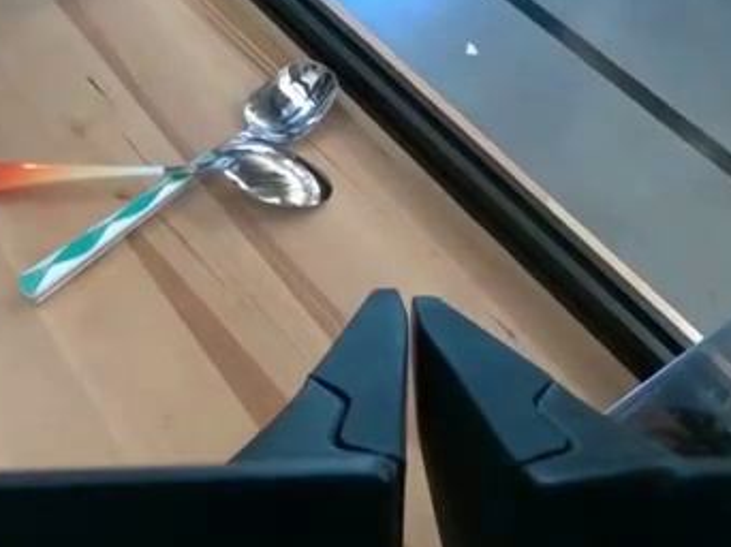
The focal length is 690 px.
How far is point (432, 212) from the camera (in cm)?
33.0
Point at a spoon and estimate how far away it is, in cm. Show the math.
Position in the image: (289, 103)
Endpoints: (41, 300), (331, 71)
Span in pixels = sqrt((331 - 41)**2 + (300 - 71)**2) = 370 px
Physical span ~ 17.2 cm
Depth = focal length * physical span / span in pixels = 690 * 17.2 / 370 = 32.1 cm
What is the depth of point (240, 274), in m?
0.294
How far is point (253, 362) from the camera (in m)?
0.272
